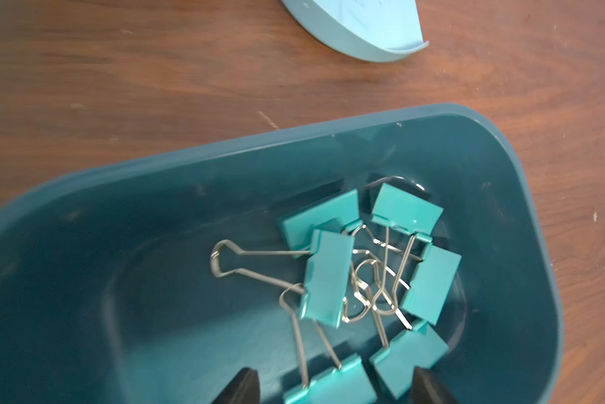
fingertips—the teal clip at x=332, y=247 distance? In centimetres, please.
About 6.8 centimetres from the teal clip at x=332, y=247.
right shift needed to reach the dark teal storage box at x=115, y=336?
No.
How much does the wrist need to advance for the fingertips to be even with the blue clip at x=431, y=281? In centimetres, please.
8.2 centimetres from the fingertips.
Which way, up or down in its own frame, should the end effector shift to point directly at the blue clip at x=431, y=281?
Shift down.
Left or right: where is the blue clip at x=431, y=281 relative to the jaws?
Right.
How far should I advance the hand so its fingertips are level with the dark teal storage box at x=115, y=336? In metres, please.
About 0.022 metres along the axis.
